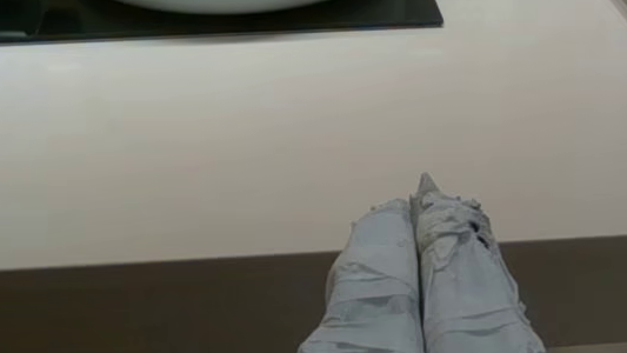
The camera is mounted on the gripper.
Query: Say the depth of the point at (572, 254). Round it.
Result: The point at (572, 254) sits about 40 cm away.
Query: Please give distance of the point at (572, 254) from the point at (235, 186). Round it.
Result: 19 cm or so.
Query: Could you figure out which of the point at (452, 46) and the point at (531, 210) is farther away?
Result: The point at (452, 46).
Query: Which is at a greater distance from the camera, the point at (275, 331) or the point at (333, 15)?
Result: It would be the point at (333, 15).
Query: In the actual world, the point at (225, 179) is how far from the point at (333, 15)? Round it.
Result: Approximately 24 cm.
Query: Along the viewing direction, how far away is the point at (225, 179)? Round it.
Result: I'd estimate 45 cm.
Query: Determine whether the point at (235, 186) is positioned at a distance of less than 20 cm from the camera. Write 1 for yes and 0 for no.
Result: 0
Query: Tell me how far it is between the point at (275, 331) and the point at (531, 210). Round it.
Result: That's roughly 16 cm.
